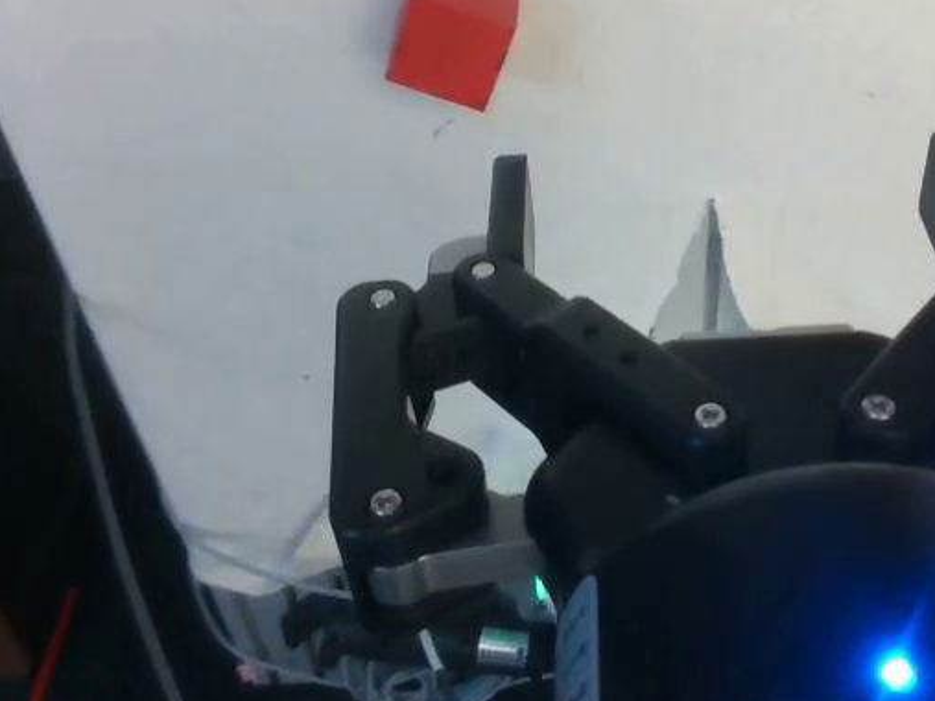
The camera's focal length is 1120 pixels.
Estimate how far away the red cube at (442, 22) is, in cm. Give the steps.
Actual span ≈ 4.9 cm
Endpoints: (404, 10), (509, 44)
Apparent span = √((509 - 404)² + (44 - 10)²) = 110 px
Depth = focal length · actual span / apparent span = 1120 · 4.9 / 110 = 49.9 cm
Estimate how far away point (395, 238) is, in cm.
65.2
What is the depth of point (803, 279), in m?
0.674
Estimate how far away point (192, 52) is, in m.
0.570
